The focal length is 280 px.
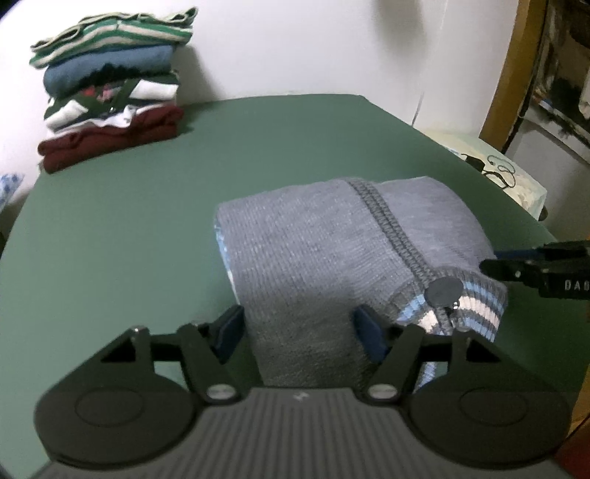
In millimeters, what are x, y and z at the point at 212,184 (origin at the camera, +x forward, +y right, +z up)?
(310, -108, 68)

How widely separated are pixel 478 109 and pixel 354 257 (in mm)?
1389

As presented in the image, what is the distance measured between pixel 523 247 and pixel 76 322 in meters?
0.55

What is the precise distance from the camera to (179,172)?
12.61 inches

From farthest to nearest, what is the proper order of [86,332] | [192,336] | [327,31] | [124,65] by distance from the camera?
[327,31], [124,65], [86,332], [192,336]

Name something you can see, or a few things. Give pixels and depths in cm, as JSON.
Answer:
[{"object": "green table", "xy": [129, 221], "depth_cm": 24.8}, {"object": "folded grey-blue knit cardigan", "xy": [313, 240], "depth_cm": 19.0}, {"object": "dark button", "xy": [443, 289], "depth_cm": 17.2}]

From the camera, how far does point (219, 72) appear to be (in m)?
0.51

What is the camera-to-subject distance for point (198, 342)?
8.3 centimetres

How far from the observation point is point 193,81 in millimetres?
495

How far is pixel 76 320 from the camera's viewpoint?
162 mm

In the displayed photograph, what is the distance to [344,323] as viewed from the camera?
15.7 centimetres

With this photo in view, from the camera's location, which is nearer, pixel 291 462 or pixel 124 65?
pixel 291 462

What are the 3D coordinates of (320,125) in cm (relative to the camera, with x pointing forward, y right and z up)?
(48.5, 3.1, 21.9)

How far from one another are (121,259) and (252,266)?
0.14 meters

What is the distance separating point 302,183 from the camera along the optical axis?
335mm

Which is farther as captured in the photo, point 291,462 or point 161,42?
point 161,42

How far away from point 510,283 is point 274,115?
48.5cm

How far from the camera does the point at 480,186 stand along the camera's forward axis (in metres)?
0.43
